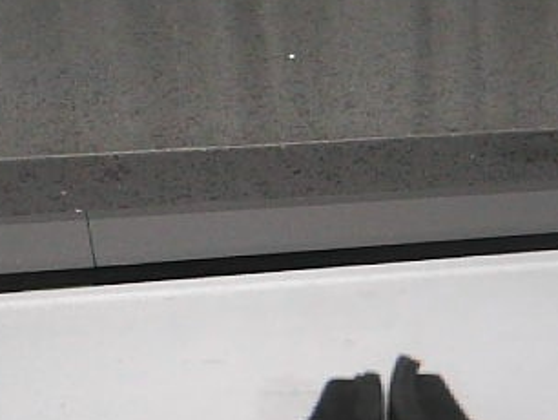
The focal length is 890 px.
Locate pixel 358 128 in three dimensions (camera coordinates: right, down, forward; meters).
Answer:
(0.051, -0.052, 0.570)

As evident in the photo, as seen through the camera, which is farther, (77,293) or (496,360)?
(77,293)

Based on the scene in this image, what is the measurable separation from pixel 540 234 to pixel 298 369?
8.26 inches

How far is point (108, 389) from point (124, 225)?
4.55 inches

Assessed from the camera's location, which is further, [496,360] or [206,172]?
[206,172]

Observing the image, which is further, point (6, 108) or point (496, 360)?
point (6, 108)

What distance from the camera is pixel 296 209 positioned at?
58.5 centimetres

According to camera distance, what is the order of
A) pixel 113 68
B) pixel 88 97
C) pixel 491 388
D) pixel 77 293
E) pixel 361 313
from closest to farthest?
pixel 491 388 < pixel 361 313 < pixel 77 293 < pixel 88 97 < pixel 113 68

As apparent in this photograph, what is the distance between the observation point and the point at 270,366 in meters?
0.520

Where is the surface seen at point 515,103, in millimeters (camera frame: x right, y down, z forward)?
(160, -73, 597)

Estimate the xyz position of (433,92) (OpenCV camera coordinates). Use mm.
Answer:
(108, -82, 619)

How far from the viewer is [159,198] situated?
1.877 ft

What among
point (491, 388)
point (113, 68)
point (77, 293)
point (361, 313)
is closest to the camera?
point (491, 388)

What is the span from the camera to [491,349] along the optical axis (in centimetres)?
51.9

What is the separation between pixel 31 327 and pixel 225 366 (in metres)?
0.128

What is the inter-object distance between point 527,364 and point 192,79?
316 mm

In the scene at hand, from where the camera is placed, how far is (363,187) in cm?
57.3

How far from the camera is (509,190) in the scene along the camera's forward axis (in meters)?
0.589

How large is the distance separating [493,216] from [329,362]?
165 millimetres

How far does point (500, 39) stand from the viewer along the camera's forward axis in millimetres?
714

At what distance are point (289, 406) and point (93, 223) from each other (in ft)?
0.598

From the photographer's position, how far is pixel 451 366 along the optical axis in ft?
1.670

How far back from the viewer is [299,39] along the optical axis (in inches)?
28.82
